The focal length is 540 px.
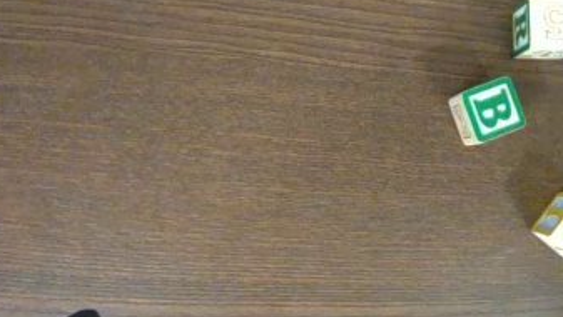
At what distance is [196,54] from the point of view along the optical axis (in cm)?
32.8

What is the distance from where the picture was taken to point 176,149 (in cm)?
32.7

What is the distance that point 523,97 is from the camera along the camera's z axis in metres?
0.309

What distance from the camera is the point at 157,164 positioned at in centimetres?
32.8

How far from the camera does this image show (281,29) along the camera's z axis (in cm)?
32.3

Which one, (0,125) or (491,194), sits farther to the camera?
(0,125)

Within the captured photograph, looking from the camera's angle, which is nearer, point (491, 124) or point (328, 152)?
point (491, 124)

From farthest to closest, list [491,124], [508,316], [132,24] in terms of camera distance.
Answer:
[132,24] > [508,316] > [491,124]

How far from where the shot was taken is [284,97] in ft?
1.057

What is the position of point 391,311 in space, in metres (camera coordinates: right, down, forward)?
(0.065, 0.090, 0.314)

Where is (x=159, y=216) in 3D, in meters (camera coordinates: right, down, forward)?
(-0.067, 0.033, 0.327)

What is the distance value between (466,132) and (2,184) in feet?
0.863

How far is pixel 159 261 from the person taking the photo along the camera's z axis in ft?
1.072

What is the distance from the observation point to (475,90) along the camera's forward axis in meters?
0.282

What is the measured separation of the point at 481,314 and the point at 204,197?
0.177 metres

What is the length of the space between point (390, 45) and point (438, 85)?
0.124ft

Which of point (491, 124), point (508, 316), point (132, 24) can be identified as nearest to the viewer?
point (491, 124)

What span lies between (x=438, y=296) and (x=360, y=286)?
4.7cm

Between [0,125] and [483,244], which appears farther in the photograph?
[0,125]

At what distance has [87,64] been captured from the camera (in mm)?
333

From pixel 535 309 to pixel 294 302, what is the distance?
14.3 cm

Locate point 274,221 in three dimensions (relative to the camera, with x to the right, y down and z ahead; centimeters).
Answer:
(-0.2, 3.6, 32.1)

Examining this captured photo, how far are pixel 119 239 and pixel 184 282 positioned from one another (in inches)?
1.74
